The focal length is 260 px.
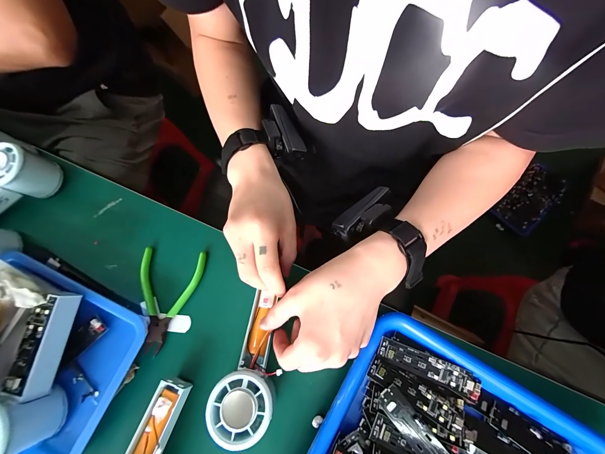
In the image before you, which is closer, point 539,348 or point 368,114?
point 368,114

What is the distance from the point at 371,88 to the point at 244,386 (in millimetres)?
310

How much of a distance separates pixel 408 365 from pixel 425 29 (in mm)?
304

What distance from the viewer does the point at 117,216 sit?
0.356m

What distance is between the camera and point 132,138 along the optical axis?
23.39 inches

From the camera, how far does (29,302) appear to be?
9.78 inches

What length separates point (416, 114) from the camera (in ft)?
0.893

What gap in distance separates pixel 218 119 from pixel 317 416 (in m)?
0.365

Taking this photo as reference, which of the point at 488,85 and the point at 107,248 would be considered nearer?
the point at 488,85

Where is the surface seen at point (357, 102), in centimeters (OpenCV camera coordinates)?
(5.8, -13.4, 27.7)

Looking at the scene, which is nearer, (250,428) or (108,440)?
(250,428)

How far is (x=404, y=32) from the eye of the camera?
0.203 meters

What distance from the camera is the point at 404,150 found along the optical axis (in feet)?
1.132

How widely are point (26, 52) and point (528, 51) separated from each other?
0.573m

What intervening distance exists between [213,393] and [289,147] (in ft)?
0.850

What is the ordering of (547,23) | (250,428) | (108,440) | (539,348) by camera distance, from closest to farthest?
(547,23)
(250,428)
(108,440)
(539,348)

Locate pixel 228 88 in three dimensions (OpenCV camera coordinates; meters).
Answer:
(-0.093, -0.173, 0.326)

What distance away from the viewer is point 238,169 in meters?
0.298

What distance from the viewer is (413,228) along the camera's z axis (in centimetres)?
23.9

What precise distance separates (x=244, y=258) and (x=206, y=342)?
0.137 m

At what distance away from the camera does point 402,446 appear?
0.242 m

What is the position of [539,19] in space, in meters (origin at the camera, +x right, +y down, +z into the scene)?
(0.154, -0.135, 0.168)

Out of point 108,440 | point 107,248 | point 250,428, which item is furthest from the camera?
point 107,248
